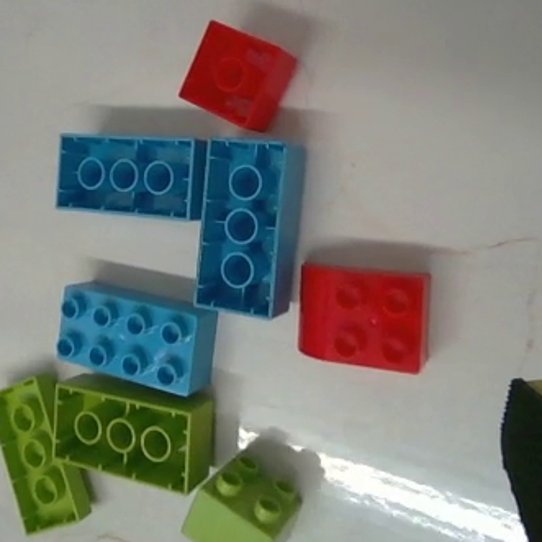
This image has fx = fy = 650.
[request] With pixel x growing to the right, is the light blue brick at pixel (136, 336)'s x-coordinate smaller or larger than the gripper's in the camera image?
[a] smaller [b] larger
[reply] a
[request] If this photo were turned upside down, which would then appear lower in it: the light blue brick at pixel (136, 336) or the smaller red brick at pixel (238, 69)?
[a] the light blue brick [b] the smaller red brick
[reply] b
[request] A tight bounding box around the smaller red brick at pixel (238, 69) must grow to also include the light blue brick at pixel (136, 336). Which side edge has to be pushed outward, the right or left one?
[a] left [b] right
[reply] a
